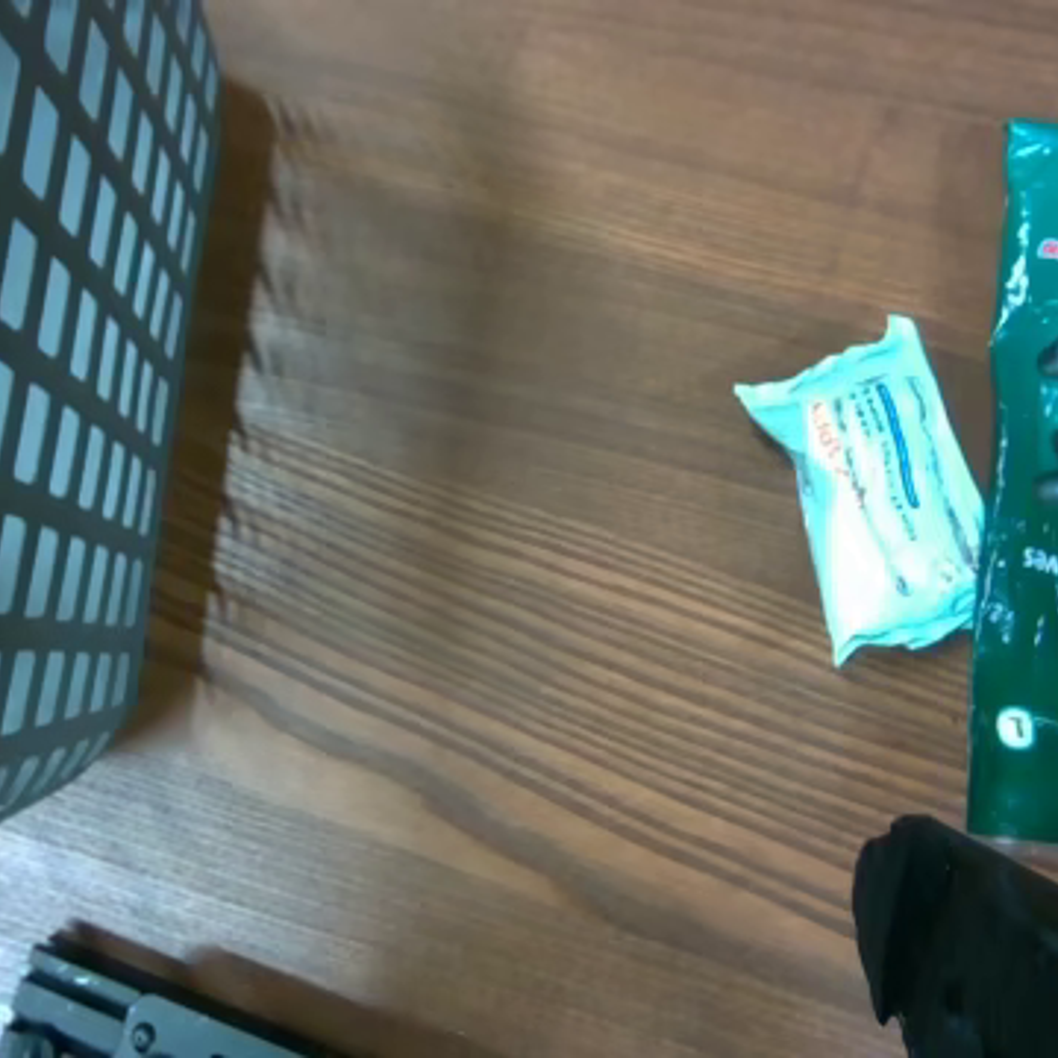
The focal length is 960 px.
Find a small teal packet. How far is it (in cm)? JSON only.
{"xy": [853, 415], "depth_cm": 36.2}
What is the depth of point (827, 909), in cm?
37.4
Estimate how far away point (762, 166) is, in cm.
42.3
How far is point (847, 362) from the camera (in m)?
0.372
